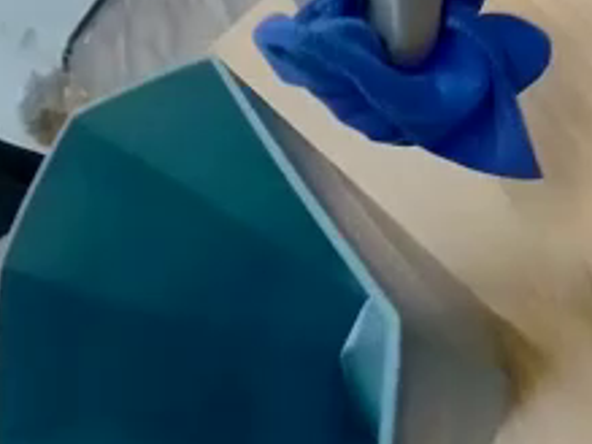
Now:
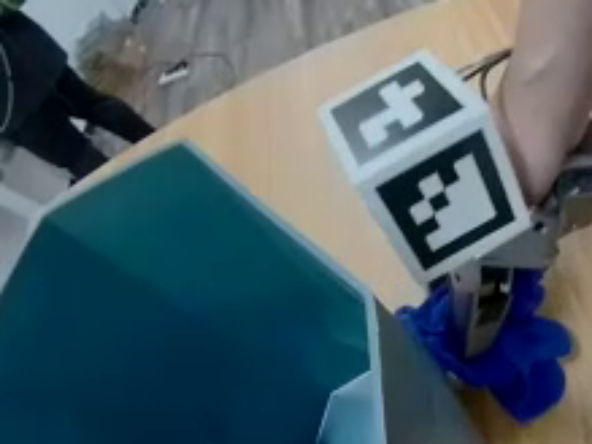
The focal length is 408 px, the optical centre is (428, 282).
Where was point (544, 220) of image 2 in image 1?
moved
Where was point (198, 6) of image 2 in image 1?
[123, 34]
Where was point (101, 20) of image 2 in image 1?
[34, 79]
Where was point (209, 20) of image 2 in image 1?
[137, 43]
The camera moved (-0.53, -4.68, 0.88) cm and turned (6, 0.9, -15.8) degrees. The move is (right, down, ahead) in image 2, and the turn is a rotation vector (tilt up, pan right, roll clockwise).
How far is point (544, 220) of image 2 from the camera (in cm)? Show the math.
Same point in image 1: it moved, so can't triangulate
Depth by eye ≈ 20.7 cm
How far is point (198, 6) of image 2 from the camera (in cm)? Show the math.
Same point in image 1: (123, 34)
Lens distortion: too large to triangulate
Depth by eye ≈ 244.5 cm
